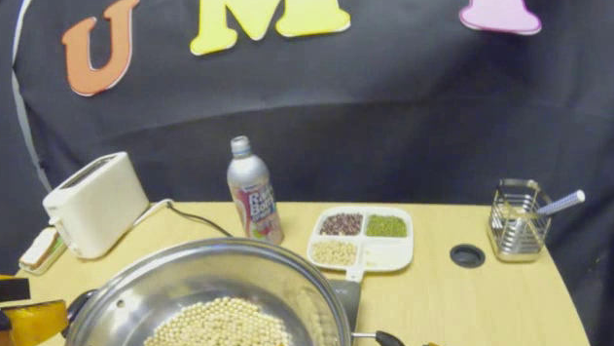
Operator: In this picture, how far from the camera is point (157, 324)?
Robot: Around 0.272 meters.
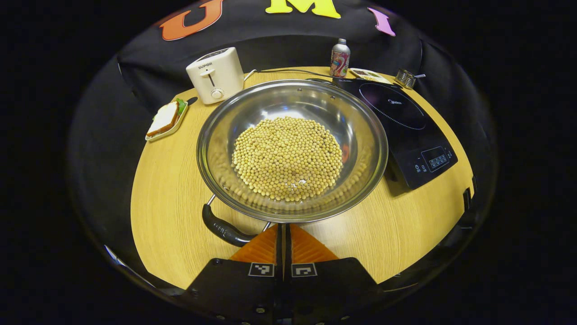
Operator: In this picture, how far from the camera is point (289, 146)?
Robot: Around 0.237 meters.
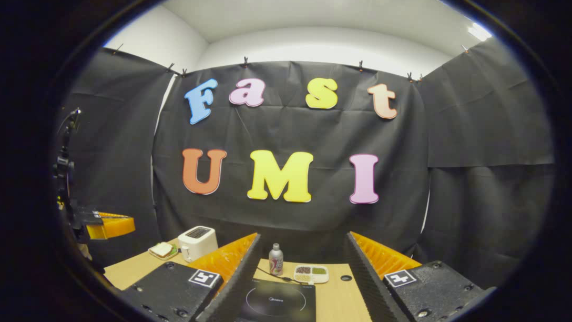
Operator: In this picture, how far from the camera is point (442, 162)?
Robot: Around 0.646 meters.
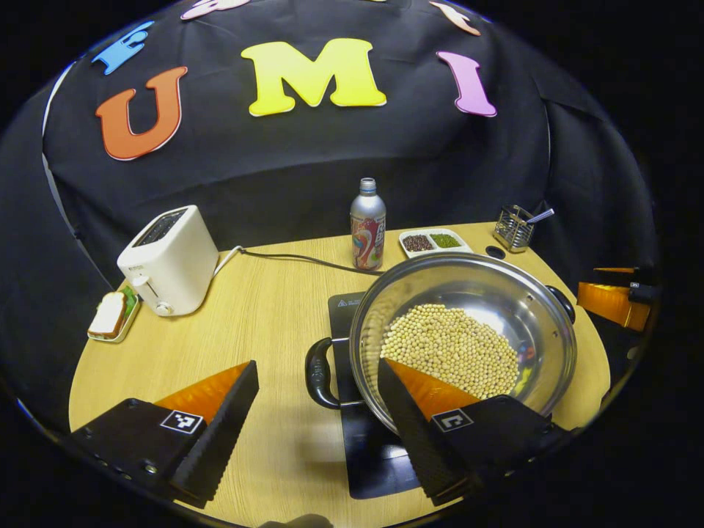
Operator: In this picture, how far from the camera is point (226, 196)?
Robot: Around 0.524 meters.
